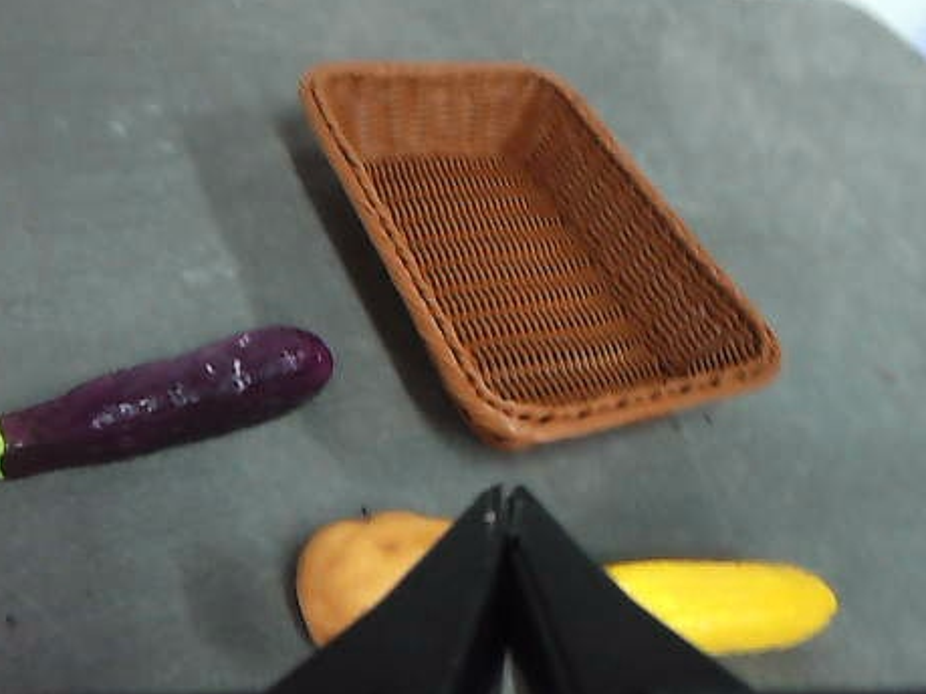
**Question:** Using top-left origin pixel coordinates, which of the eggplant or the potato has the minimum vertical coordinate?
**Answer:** the eggplant

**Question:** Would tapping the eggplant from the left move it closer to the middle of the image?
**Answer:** yes

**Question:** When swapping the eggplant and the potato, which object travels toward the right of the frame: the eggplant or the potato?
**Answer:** the eggplant

